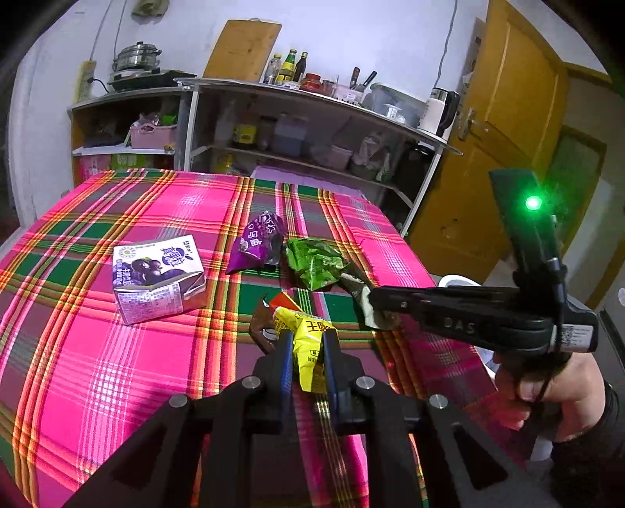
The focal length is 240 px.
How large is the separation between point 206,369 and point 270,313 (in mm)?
57

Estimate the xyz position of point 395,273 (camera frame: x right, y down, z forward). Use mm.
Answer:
(104, 0, 283)

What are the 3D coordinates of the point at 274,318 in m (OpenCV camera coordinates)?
(-0.022, 0.028, 0.147)

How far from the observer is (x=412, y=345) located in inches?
7.78

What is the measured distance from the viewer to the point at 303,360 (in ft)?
0.36

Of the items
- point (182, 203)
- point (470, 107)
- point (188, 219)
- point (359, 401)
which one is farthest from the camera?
point (470, 107)

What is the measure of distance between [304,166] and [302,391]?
3.788 ft

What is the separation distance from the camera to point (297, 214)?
1.101 ft

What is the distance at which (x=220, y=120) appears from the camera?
0.93 meters

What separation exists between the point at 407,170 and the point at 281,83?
2.609 ft

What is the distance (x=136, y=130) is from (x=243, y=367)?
1.05 metres

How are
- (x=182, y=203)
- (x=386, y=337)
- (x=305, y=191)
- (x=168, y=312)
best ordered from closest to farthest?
(x=168, y=312) < (x=386, y=337) < (x=182, y=203) < (x=305, y=191)

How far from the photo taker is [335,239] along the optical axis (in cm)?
30.8

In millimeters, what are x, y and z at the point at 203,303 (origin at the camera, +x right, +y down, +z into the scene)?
(-82, 23, 171)

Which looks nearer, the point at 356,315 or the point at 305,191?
the point at 356,315

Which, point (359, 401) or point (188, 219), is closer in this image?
point (359, 401)

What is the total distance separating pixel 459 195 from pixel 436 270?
49.2 cm

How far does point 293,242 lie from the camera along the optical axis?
0.707 feet

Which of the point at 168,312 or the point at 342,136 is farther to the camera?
the point at 342,136

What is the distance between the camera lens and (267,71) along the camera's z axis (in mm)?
885

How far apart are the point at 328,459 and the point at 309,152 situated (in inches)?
47.36

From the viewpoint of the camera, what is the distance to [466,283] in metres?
0.40

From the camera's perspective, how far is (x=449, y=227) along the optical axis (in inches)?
45.82
